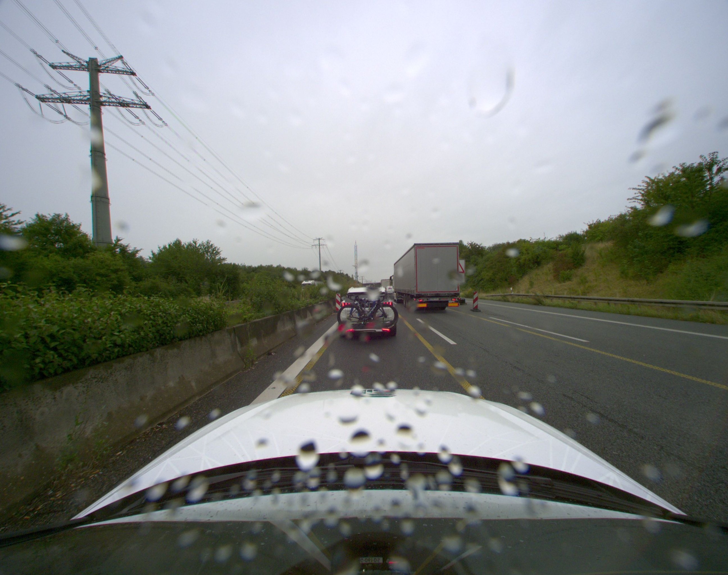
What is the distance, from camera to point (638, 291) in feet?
58.2

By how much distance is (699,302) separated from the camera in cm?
1085

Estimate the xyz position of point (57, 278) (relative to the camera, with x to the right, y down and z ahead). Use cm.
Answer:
(-2394, -58, 2090)

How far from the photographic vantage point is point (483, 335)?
8.40m

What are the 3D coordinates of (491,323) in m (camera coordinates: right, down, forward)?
(4.96, 1.49, 11.00)

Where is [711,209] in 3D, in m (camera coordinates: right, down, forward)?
(21.35, -4.74, 17.00)

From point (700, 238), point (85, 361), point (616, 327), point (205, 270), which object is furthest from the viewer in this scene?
point (205, 270)

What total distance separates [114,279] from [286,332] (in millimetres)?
25917

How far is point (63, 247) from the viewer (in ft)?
104

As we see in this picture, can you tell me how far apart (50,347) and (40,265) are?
2672 centimetres

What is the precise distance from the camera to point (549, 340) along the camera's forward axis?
742cm

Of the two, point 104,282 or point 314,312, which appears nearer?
point 314,312

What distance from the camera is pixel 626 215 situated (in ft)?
73.0

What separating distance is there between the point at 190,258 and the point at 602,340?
4977 cm

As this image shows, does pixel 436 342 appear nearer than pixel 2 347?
No

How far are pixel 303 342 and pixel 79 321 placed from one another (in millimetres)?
5351

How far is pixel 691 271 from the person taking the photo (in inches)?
532

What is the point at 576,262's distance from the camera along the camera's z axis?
27167 mm

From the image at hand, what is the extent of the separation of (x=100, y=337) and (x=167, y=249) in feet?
155

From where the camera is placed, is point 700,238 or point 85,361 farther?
point 700,238

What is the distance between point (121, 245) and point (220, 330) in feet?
136

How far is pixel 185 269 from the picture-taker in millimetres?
44025

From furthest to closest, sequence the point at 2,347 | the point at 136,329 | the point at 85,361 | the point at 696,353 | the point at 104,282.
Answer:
the point at 104,282 → the point at 696,353 → the point at 136,329 → the point at 85,361 → the point at 2,347
